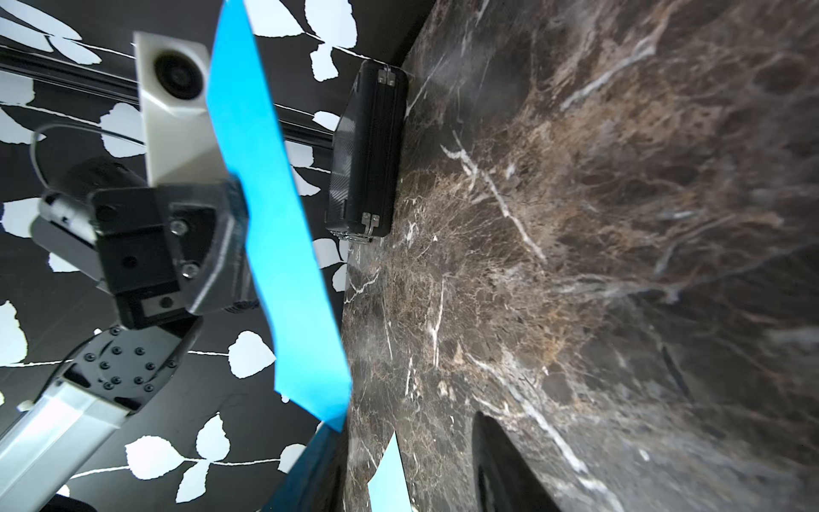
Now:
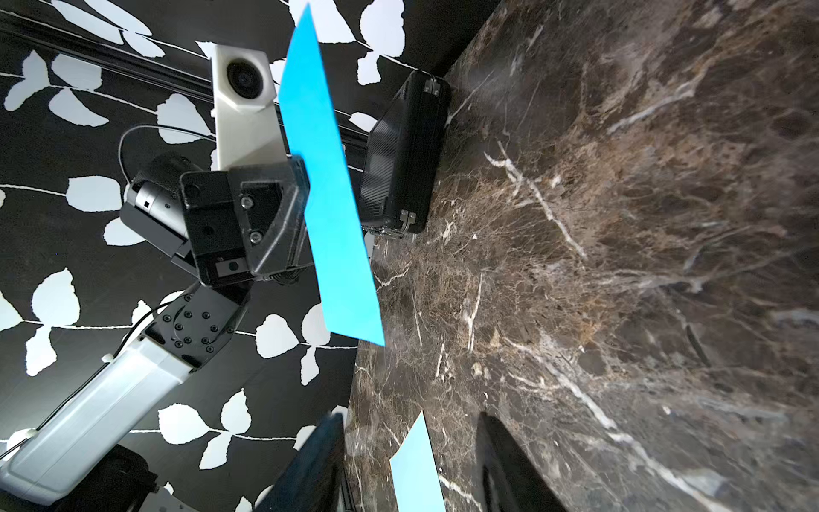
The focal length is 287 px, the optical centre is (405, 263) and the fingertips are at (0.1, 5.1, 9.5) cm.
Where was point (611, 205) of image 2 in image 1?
[568, 196]
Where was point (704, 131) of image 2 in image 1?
[669, 96]
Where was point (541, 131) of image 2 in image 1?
[493, 114]
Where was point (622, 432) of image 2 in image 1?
[594, 478]
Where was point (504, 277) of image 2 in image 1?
[464, 284]
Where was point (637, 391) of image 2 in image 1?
[609, 427]
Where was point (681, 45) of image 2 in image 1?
out of view
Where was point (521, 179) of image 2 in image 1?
[476, 172]
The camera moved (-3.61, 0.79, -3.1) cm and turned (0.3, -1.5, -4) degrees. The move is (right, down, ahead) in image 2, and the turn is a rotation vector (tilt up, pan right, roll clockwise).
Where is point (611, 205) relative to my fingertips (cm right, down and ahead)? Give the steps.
In image 1: (568, 196)
Lens distortion: small
With the camera's turn undone = (568, 196) rotated by (-0.3, 1.5, 4) degrees = (582, 209)
Parallax in x = 582 − 611 = -29 px
Pixels from centre = 582 − 405 = 177 px
Depth = (focal length × move right − pixels from centre × move ahead) / parallax = (287 × (-3.61) − 177 × (-3.1)) / (-29) = (-1036.07 − (-548.7)) / (-29) = -487.37 / (-29) = 16.8 cm
Right of the camera ≈ 12.0 cm
Down from the camera ≈ -3.2 cm
From the fingertips = (right, down, depth) − fingertips = (12.0, -3.2, 16.8) − (0.1, 5.1, 9.5) = (11.9, -8.3, 7.3) cm
Would the fingertips close on that exact spot? no
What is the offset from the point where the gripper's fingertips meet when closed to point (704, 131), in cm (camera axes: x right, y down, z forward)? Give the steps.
In image 1: (669, 96)
Lens distortion: small
With the camera's turn undone = (669, 96) rotated by (-0.3, 1.5, 4) degrees = (694, 113)
Parallax in y = 113 − 131 = -18 px
Pixels from centre = 113 − 263 = -150 px
Depth = (focal length × move down − pixels from centre × move ahead) / parallax = (287 × 0.79 − (-150) × (-3.1)) / (-18) = (226.73 − 465) / (-18) = -238.27 / (-18) = 13.2 cm
Right of the camera ≈ 13.8 cm
Down from the camera ≈ -5.7 cm
From the fingertips = (right, down, depth) − fingertips = (13.8, -5.7, 13.2) − (0.1, 5.1, 9.5) = (13.7, -10.8, 3.7) cm
Would the fingertips close on that exact spot? no
